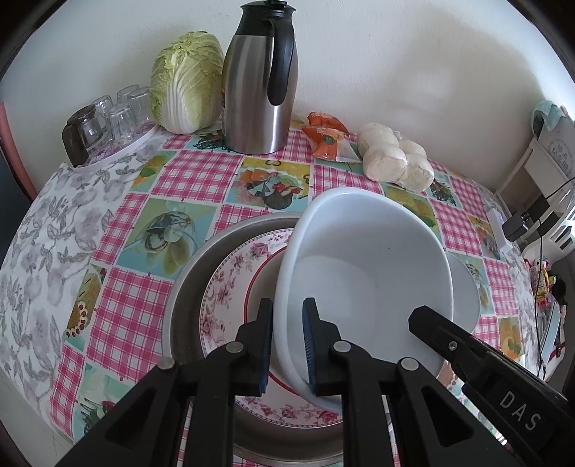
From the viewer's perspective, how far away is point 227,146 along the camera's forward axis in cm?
37.9

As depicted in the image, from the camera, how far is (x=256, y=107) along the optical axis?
30.8cm

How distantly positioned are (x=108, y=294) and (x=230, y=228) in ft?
0.593

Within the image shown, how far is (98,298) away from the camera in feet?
0.624

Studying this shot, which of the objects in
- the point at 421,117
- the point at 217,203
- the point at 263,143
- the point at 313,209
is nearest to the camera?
the point at 313,209

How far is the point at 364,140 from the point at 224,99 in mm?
260

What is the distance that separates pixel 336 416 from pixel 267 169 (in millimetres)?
340

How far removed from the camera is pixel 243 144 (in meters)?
0.361

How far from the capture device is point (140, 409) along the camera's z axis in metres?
0.041

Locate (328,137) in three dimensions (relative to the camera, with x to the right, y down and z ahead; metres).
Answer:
(0.072, -0.168, 0.360)

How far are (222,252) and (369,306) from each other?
130mm

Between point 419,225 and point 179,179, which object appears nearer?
point 419,225

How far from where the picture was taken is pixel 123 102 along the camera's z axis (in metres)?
0.316

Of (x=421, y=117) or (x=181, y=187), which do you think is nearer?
(x=181, y=187)

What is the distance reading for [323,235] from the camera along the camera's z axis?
0.420 ft

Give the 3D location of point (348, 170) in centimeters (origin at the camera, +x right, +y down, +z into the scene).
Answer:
(11.1, -11.6, 38.4)

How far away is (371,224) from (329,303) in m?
0.056

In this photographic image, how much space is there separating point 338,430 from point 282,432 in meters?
0.048

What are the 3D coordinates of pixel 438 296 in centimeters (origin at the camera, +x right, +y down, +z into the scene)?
(9.6, 3.8, 11.3)

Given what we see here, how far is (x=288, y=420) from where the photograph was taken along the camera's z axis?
0.390 ft

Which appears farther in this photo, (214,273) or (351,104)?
(351,104)

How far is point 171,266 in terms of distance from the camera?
0.234 metres

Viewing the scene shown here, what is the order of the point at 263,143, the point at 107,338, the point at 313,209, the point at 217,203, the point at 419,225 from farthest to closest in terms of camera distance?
1. the point at 263,143
2. the point at 217,203
3. the point at 107,338
4. the point at 419,225
5. the point at 313,209
